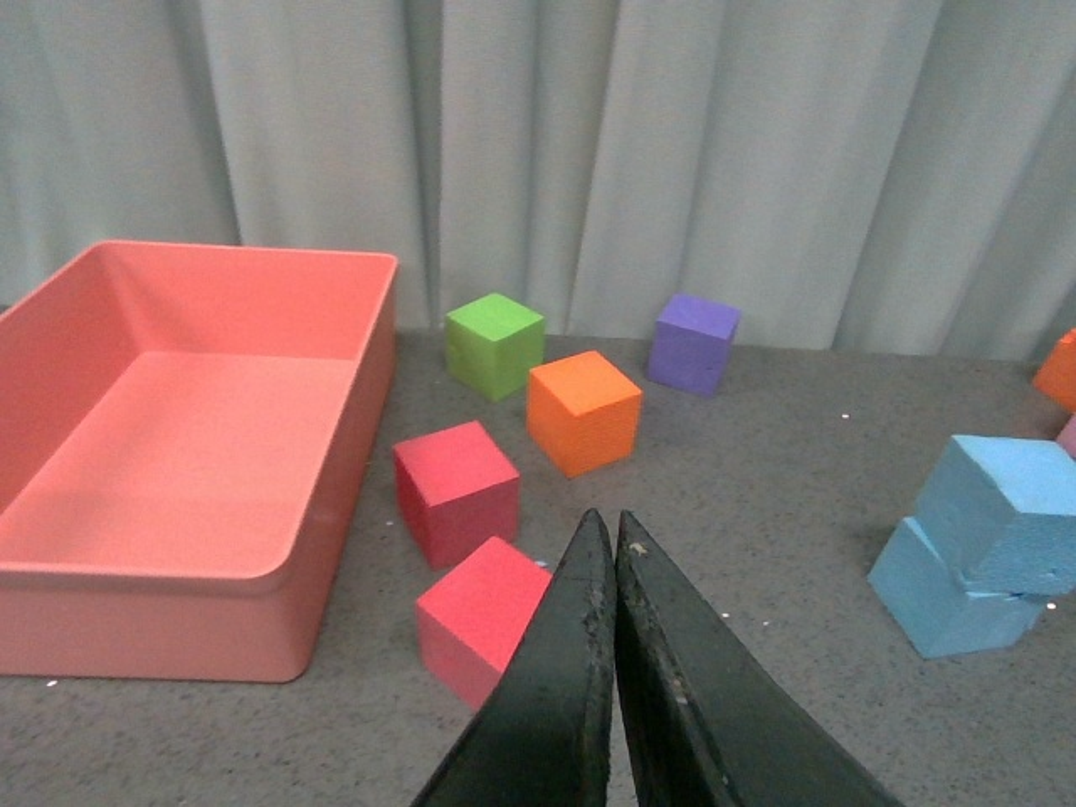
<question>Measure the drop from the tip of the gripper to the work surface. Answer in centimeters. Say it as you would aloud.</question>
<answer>Twenty-six centimetres.</answer>
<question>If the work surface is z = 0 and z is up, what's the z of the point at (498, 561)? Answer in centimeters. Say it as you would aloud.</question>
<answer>Six centimetres.</answer>
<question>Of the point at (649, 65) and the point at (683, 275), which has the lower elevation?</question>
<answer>The point at (683, 275).</answer>
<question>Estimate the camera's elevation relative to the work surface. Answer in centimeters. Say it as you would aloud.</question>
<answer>Thirty-three centimetres.</answer>
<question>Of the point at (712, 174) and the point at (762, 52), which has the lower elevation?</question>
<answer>The point at (712, 174).</answer>
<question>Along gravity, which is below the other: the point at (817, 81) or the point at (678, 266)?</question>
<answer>The point at (678, 266).</answer>
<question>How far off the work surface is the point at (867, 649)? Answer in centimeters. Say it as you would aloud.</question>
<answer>Zero centimetres.</answer>
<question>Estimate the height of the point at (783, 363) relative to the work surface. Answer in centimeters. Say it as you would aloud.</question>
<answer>Zero centimetres.</answer>
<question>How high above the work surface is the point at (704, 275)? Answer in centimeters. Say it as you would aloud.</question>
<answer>Seven centimetres.</answer>
